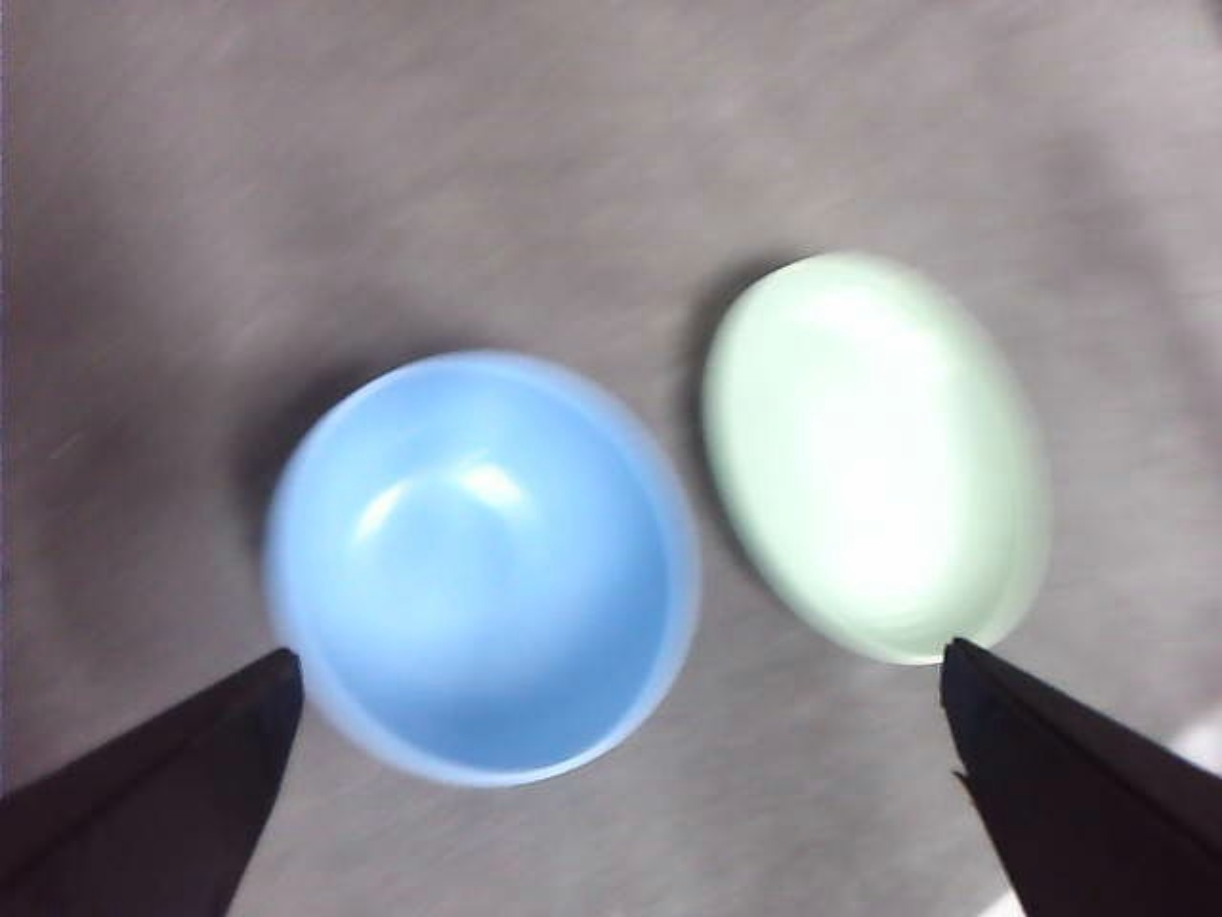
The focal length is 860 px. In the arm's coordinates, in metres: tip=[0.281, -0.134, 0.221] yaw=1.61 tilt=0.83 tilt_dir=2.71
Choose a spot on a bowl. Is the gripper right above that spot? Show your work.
Bowl: at (480, 562)
Spot straight below the gripper: (361, 740)
Offset right in the picture ≈ 0.036 m
Offset up in the picture ≈ 0.064 m
Picture right, in the arm's axes = (cos(yaw), sin(yaw)) = (cos(1.61), sin(1.61)) = (-0.039, 0.999)
Picture up, in the arm's axes = (-sin(yaw), cos(yaw)) = (-0.999, -0.039)
Move = offset right × picture right + offset up × picture up = 0.036 × (-0.039, 0.999) + 0.064 × (-0.999, -0.039) = (-0.065, 0.033) m
Goal = tip + move = (0.281, -0.134) + (-0.065, 0.033) = (0.216, -0.101) m
Distance to move = √((-0.065)² + 0.033²) = 0.073 m
Lined up (within 0.02 m)? 0.073 ≥ 0.02, so no
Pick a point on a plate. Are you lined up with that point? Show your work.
Plate: at (875, 455)
Spot straight below the gripper: (361, 740)
Offset right in the picture ≈ 0.241 m
Offset up in the picture ≈ 0.142 m
Picture right, in the arm's axes = (cos(yaw), sin(yaw)) = (cos(1.61), sin(1.61)) = (-0.039, 0.999)
Picture up, in the arm's axes = (-sin(yaw), cos(yaw)) = (-0.999, -0.039)
Move = offset right × picture right + offset up × picture up = 0.241 × (-0.039, 0.999) + 0.142 × (-0.999, -0.039) = (-0.151, 0.235) m
Goal = tip + move = (0.281, -0.134) + (-0.151, 0.235) = (0.130, 0.101) m
Distance to move = √((-0.151)² + 0.235²) = 0.279 m
Lined up (within 0.02 m)? 0.279 ≥ 0.02, so no
